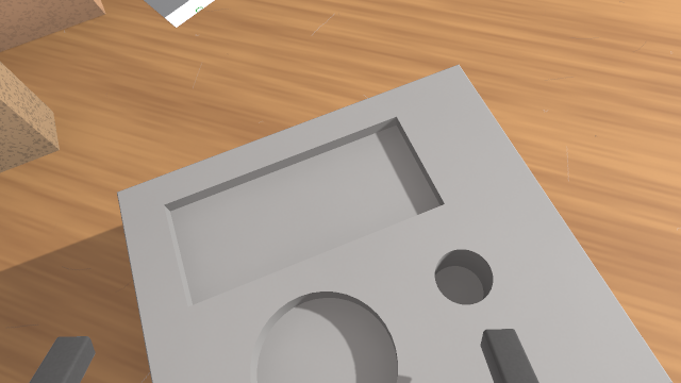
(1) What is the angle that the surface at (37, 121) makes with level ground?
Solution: around 90°
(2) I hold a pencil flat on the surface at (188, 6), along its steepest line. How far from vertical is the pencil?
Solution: around 90°
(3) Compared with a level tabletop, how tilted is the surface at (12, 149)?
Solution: around 90°
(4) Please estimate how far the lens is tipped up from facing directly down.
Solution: around 27°
